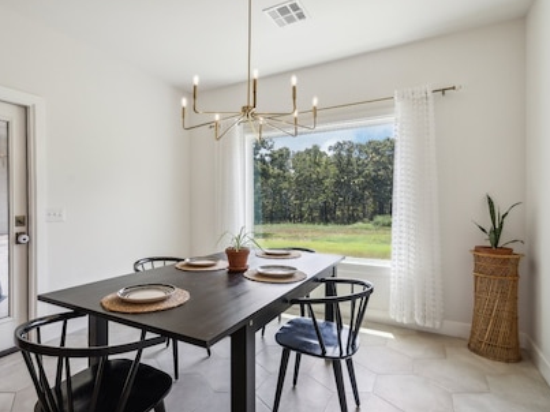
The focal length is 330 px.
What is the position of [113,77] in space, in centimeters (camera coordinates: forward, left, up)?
(321, 167, 132)

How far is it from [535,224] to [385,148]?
136 centimetres

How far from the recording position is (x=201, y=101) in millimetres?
4313

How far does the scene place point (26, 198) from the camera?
2549mm

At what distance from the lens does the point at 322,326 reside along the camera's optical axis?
6.55 ft

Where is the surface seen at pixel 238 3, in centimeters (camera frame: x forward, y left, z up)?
(244, 29, 152)

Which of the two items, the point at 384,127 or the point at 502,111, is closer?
the point at 502,111

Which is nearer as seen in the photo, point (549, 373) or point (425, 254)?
point (549, 373)

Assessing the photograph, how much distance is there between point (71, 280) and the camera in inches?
111

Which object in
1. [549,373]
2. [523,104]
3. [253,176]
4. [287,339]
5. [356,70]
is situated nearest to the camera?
[287,339]

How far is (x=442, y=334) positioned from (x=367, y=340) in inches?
27.7

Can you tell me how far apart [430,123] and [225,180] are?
87.8 inches

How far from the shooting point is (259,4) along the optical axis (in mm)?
2472

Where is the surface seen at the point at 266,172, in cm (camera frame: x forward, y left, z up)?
(407, 13, 42)

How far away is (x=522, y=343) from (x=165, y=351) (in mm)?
2873

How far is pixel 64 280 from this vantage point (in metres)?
2.77

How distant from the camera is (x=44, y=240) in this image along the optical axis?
103 inches

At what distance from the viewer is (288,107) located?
12.2ft

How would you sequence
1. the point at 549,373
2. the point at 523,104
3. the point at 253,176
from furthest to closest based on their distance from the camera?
the point at 253,176, the point at 523,104, the point at 549,373

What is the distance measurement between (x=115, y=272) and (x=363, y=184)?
2764 mm

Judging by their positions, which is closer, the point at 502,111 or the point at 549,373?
the point at 549,373

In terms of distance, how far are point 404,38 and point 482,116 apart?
967 mm

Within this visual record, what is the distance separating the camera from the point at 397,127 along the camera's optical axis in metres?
3.11
